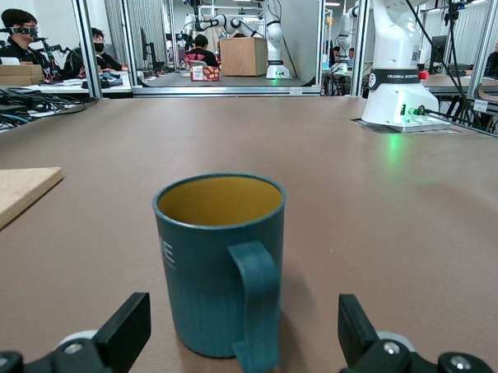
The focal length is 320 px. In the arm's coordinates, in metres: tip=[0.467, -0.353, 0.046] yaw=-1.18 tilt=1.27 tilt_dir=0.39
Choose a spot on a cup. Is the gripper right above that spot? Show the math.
Cup: pixel (196, 226)
Where the gripper would land: (245, 299)
Gap right in the picture ≈ -0.024 m
Gap up in the picture ≈ 0.012 m
Picture right, in the arm's axes = (cos(yaw), sin(yaw)) = (cos(-1.18), sin(-1.18)) = (0.381, -0.925)
Picture up, in the arm's axes = (-sin(yaw), cos(yaw)) = (0.925, 0.381)
Move = gap right · picture right + gap up · picture up = -0.024 · (0.381, -0.925) + 0.012 · (0.925, 0.381) = (0.002, 0.027) m
Target = tip + move = (0.467, -0.353) + (0.002, 0.027) = (0.469, -0.326) m
Length of the move = √(0.002² + 0.027²) = 0.027 m
Lined up (within 0.02 m)? 0.027 ≥ 0.02, so no
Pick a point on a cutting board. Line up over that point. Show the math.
Cutting board: pixel (22, 185)
Where the gripper would land: (245, 299)
Gap right in the picture ≈ -0.309 m
Gap up in the picture ≈ 0.253 m
Picture right, in the arm's axes = (cos(yaw), sin(yaw)) = (cos(-1.18), sin(-1.18)) = (0.381, -0.925)
Picture up, in the arm's axes = (-sin(yaw), cos(yaw)) = (0.925, 0.381)
Move = gap right · picture right + gap up · picture up = -0.309 · (0.381, -0.925) + 0.253 · (0.925, 0.381) = (0.116, 0.382) m
Target = tip + move = (0.467, -0.353) + (0.116, 0.382) = (0.583, 0.029) m
Length of the move = √(0.116² + 0.382²) = 0.399 m
Lined up already (within 0.02 m)? 0.399 ≥ 0.02, so no
